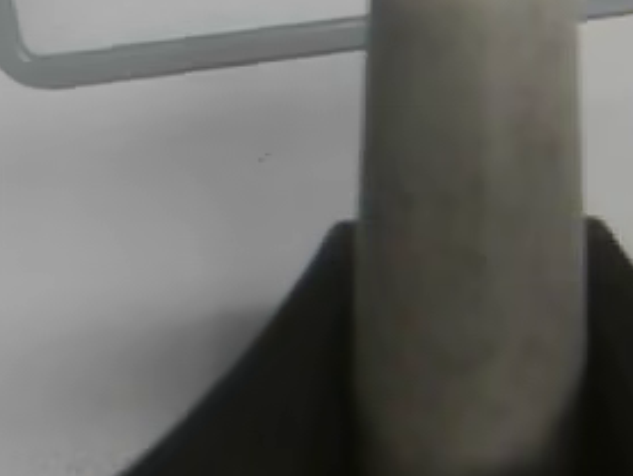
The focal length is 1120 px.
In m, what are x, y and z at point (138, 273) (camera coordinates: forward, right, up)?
(0.306, -0.045, -0.008)

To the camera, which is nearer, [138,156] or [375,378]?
[375,378]

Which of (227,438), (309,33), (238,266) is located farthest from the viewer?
(238,266)

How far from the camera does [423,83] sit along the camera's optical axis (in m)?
0.087

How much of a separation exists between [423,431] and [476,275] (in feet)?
0.043

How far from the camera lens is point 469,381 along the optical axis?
0.089 meters

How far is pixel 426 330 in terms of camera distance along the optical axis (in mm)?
90

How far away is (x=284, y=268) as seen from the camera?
30.2 cm

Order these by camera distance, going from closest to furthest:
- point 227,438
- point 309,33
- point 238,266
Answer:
point 227,438, point 309,33, point 238,266

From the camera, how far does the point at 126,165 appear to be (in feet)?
0.971

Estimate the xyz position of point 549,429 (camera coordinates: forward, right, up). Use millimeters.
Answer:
(91, 19, -15)

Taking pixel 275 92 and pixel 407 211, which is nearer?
pixel 407 211

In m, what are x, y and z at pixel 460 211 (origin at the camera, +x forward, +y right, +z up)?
(0.087, 0.011, 0.002)

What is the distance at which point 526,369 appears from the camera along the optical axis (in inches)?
3.53

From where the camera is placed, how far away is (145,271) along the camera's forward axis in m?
0.305

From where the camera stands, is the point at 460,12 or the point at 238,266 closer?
the point at 460,12

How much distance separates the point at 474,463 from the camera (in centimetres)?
9.0

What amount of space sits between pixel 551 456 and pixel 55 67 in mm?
216

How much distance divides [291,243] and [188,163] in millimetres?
33

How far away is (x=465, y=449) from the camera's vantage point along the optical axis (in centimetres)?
9.0

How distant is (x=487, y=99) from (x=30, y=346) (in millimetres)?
247

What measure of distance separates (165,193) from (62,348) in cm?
5.0
